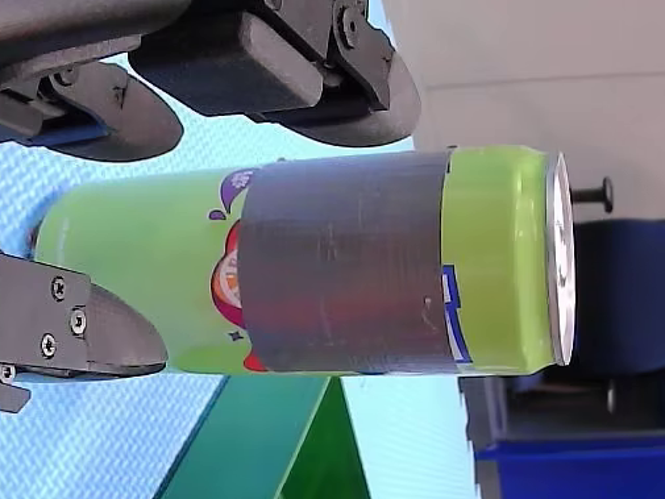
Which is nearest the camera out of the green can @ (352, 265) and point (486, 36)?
green can @ (352, 265)
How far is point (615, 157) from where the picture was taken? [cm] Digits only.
239
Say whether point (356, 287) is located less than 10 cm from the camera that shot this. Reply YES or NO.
NO.
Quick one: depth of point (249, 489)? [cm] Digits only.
28
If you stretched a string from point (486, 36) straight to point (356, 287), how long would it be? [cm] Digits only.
227
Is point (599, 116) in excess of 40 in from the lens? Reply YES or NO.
YES.
